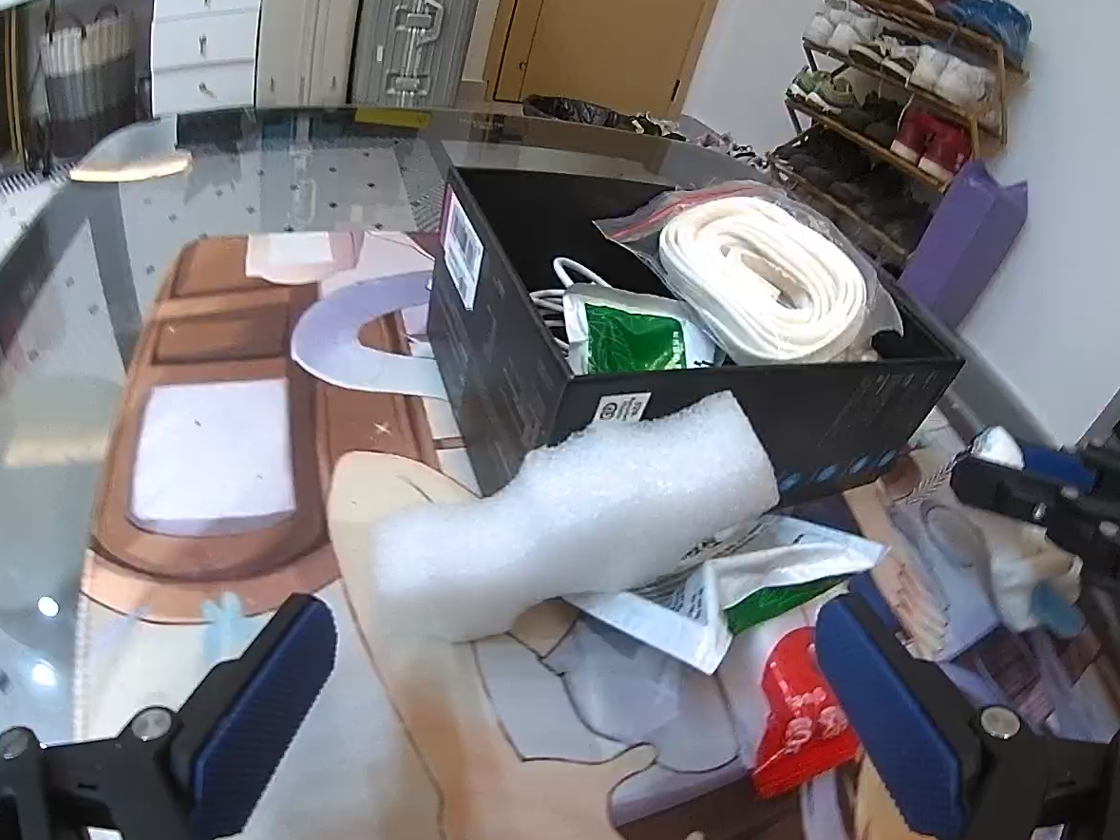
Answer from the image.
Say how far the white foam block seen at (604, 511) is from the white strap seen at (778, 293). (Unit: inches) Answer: Around 4.0 inches.
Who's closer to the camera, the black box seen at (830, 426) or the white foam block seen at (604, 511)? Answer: The white foam block, it seems.
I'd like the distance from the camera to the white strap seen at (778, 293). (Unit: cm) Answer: I'd say 17.6 centimeters.
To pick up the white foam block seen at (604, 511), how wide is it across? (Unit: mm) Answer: Something like 35 millimeters.
